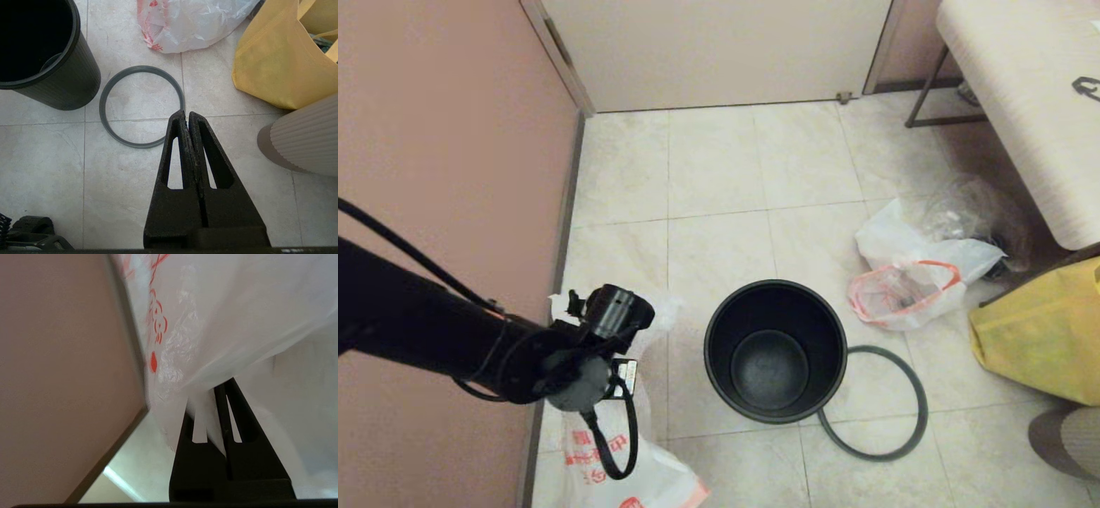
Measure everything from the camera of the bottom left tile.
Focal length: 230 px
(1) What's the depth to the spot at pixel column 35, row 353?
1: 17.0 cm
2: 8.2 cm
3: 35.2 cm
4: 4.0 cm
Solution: 3
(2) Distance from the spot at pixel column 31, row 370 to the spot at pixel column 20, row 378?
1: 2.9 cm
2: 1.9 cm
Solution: 2
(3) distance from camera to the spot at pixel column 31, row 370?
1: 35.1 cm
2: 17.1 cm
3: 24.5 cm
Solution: 1
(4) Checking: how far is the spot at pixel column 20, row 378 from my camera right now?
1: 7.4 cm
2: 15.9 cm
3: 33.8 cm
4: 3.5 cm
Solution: 3
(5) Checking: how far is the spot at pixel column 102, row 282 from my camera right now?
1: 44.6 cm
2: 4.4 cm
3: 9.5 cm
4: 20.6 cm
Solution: 1
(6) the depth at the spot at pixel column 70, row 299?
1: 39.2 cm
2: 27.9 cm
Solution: 1
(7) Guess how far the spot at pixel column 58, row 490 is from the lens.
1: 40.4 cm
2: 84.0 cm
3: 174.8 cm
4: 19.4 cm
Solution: 1
